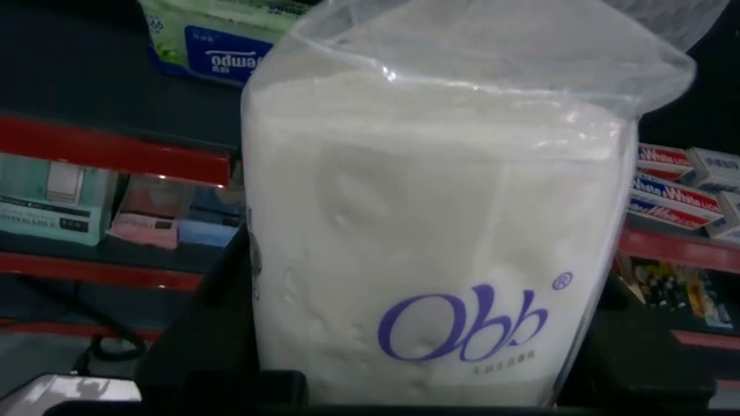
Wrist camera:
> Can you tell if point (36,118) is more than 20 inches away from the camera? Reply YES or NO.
NO
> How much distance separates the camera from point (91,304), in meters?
1.002 meters
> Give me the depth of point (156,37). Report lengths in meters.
0.361 meters
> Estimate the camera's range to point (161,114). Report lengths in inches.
15.0 inches
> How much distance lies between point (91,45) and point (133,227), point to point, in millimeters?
397 millimeters
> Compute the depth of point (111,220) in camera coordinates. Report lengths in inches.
27.8 inches
